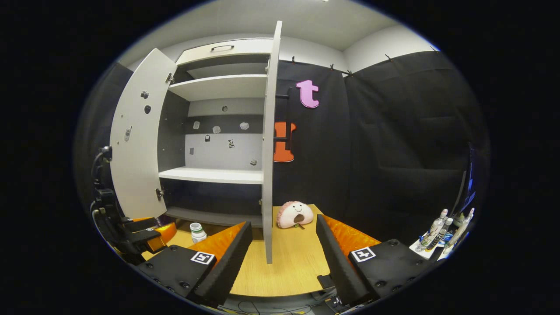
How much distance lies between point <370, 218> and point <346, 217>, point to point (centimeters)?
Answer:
26.3
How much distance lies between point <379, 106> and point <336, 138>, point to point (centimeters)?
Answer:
47.5
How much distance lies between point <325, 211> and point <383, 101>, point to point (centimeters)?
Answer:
113.3
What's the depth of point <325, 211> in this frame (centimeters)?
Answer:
110.1
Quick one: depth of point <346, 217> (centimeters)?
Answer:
108.2
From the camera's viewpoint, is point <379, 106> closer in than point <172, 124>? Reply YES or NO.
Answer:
NO
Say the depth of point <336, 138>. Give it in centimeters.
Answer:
105.6
